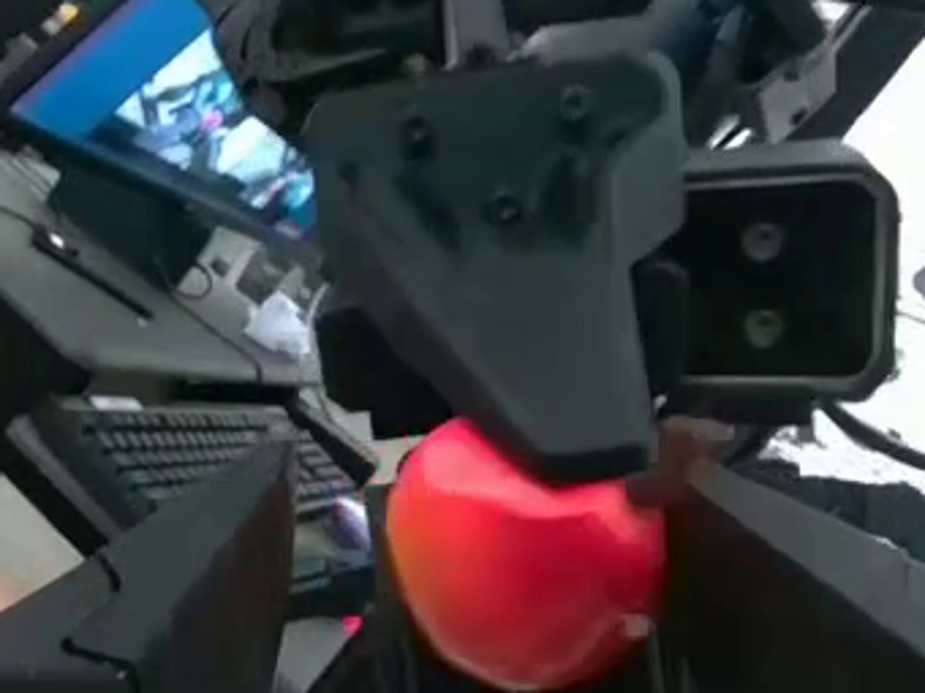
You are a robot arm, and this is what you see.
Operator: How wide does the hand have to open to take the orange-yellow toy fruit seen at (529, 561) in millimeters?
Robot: 33 millimeters
